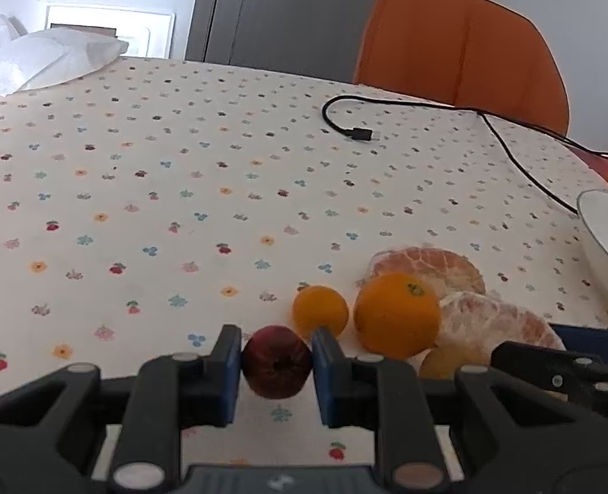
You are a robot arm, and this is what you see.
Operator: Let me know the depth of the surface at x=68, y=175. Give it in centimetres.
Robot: 25.5 cm
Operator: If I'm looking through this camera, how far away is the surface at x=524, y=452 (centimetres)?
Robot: 6.3 cm
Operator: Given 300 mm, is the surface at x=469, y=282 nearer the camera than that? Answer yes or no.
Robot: Yes
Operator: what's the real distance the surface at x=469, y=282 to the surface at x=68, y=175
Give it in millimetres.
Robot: 239 mm
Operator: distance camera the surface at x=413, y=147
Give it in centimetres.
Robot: 43.4 cm
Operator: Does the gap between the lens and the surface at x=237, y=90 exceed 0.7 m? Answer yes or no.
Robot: No
